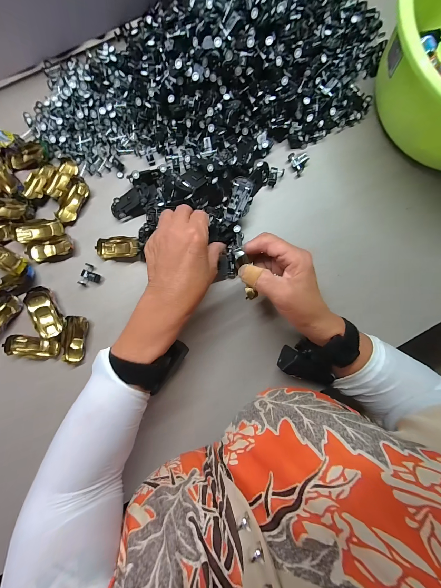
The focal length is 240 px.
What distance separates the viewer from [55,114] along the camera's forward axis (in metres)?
0.34

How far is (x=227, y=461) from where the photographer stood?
0.23 meters

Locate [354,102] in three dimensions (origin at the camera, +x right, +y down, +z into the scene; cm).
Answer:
(21.0, -30.1, 37.0)

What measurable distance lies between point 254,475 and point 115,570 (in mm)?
127

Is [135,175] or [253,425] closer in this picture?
[253,425]

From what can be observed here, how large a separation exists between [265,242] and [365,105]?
32.6 cm

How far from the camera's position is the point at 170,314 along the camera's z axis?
23.3 centimetres

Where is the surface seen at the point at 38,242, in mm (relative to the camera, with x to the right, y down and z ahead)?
(-260, -73, 335)

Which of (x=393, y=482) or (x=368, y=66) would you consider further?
(x=368, y=66)

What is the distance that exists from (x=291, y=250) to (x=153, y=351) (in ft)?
0.56

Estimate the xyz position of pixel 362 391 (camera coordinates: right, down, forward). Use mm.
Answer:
(176, 121, 292)

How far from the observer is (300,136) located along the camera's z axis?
1.191 feet

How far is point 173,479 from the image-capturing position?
0.785ft

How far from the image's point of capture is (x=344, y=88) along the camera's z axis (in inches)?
14.58

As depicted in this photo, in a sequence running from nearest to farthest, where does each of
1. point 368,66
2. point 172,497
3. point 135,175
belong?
1. point 172,497
2. point 135,175
3. point 368,66

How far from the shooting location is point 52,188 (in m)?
0.34

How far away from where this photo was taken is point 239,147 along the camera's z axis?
34.4 cm

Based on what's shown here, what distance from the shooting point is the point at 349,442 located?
0.620ft

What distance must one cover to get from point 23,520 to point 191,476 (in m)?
0.14

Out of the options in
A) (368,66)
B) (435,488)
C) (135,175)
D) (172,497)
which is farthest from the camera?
(368,66)

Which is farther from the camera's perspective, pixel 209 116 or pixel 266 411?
pixel 209 116

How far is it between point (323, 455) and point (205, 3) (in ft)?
1.72

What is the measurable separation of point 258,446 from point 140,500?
12.5 cm
